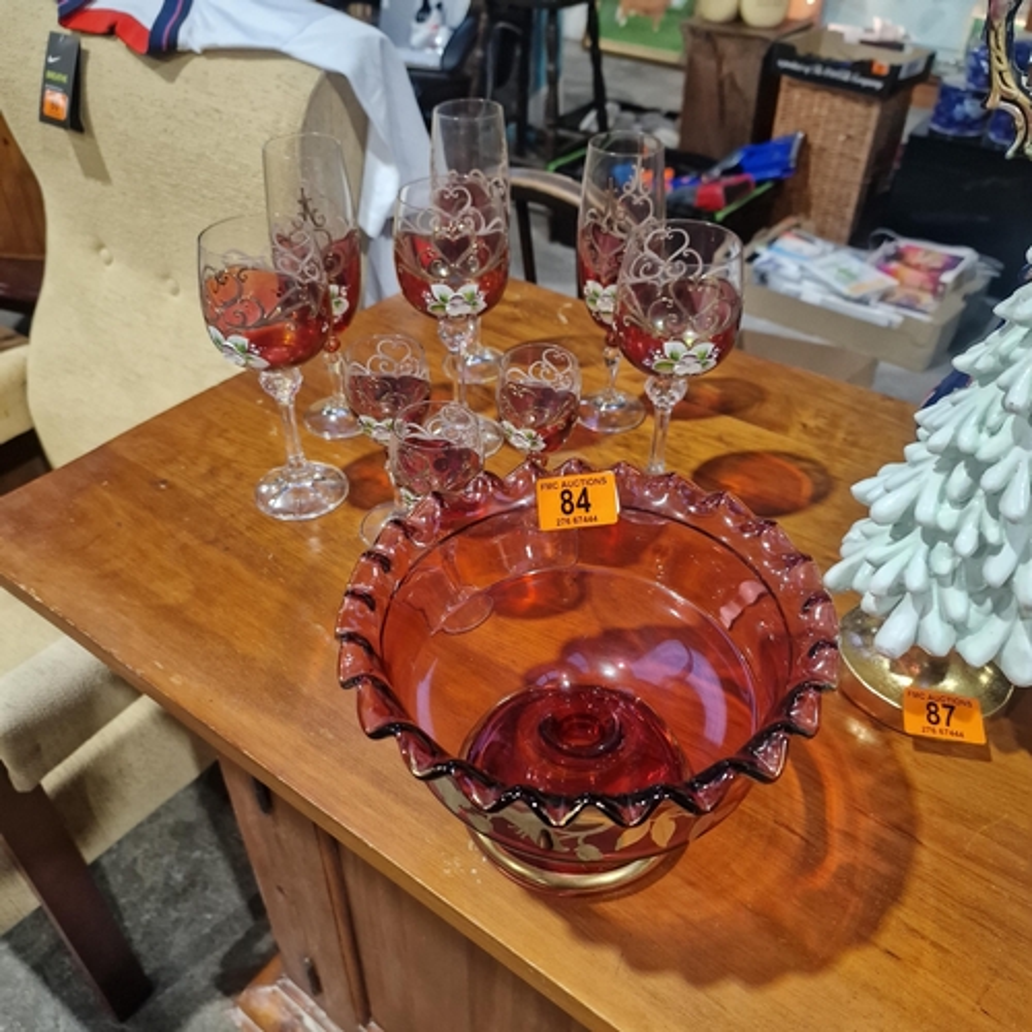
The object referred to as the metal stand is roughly nine centimetres long.
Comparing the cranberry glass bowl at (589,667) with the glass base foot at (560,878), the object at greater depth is the cranberry glass bowl.
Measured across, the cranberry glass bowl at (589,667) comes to twenty-seven centimetres.
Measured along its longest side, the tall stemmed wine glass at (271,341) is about nineteen centimetres.
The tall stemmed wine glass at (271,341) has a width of seven centimetres.
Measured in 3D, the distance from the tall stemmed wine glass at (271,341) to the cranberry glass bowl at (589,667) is twenty-seven centimetres.
